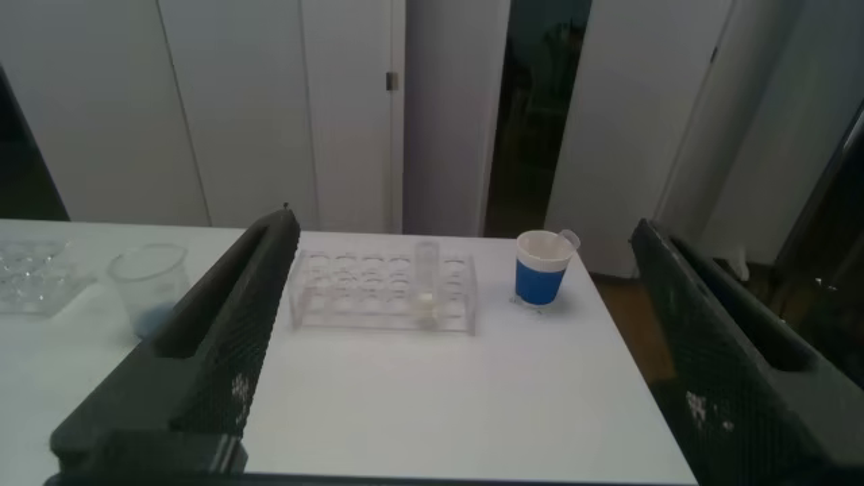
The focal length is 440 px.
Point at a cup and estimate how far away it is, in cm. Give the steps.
Pixel: (547, 249)
Edges: (548, 231), (548, 303)
Size in the image = 303 − 231 = 72 px
True size ≈ 10.0 cm
Distance = focal length × true size / size in the image = 440 × 10.0 / 72 = 61.1 cm
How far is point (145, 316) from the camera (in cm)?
51.2
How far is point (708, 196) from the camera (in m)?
1.779
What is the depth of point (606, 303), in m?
1.725
